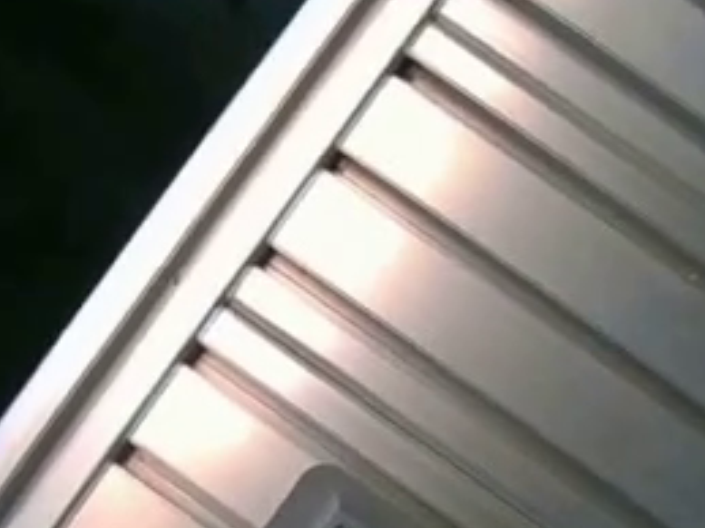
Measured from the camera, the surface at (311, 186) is 36.3 centimetres away.
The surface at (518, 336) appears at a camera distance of 35.4 centimetres.
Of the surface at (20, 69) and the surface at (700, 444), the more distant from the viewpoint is the surface at (20, 69).
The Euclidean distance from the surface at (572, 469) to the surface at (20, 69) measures 94.3 centimetres.
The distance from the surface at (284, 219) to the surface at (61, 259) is 79.8 centimetres.
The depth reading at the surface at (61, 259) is 111.2 centimetres.
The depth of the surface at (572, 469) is 34.5 centimetres.
